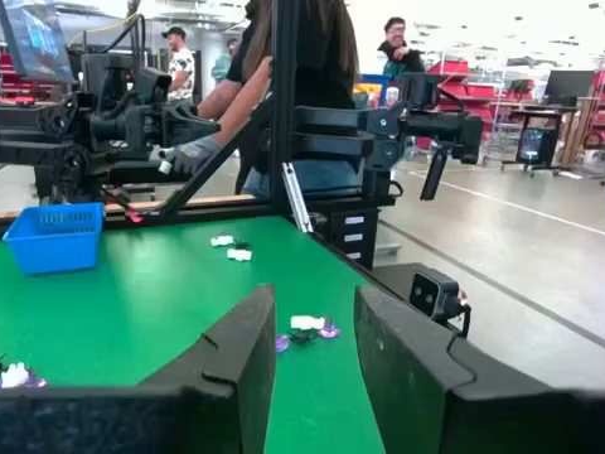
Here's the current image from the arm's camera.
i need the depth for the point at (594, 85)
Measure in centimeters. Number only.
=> 432
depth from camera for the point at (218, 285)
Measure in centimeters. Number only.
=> 52
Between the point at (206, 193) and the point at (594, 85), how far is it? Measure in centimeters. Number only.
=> 489
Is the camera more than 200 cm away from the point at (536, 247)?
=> yes
